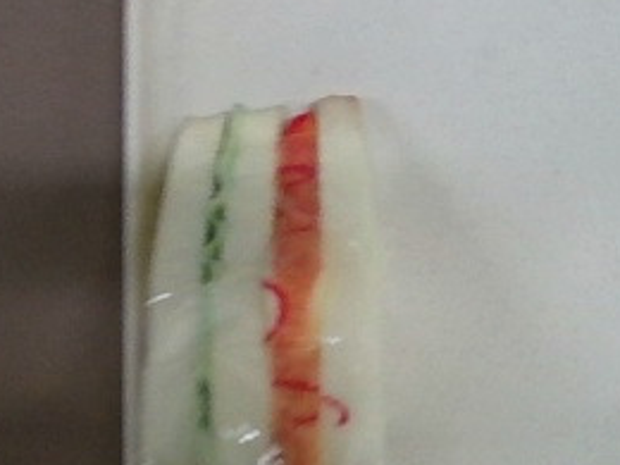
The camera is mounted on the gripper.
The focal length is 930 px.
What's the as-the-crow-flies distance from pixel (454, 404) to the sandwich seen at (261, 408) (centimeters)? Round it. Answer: Roughly 8 centimeters in a straight line.
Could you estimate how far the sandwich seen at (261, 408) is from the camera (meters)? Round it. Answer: Depth: 0.19 meters.
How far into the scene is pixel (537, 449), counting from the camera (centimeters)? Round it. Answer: It's roughly 26 centimeters from the lens.
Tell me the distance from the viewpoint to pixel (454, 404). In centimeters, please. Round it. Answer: Its depth is about 25 centimeters.
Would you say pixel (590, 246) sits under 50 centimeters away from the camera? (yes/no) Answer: yes
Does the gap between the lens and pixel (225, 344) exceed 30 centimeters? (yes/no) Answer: no
